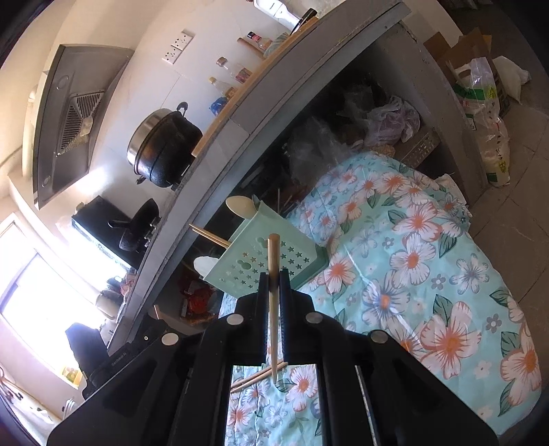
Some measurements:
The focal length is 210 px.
Q1. Who's farther from the camera here, the point at x=333, y=315 or the point at x=400, y=68? Tell me briefly.
A1. The point at x=400, y=68, I'd say.

Q2. Looking at this photo, what's the depth of the point at x=396, y=328? Give it in cm. Tell me briefly.
A2. I'd estimate 17.7 cm.

Q3. How far off is the point at x=347, y=280 from whoever took this picture? Give it in cm. Tell me briefly.
A3. About 27.3 cm.

Q4. distance the point at x=333, y=315 and the point at x=149, y=105
Give it in cm. Tell me briefly.
A4. It's about 118.1 cm.

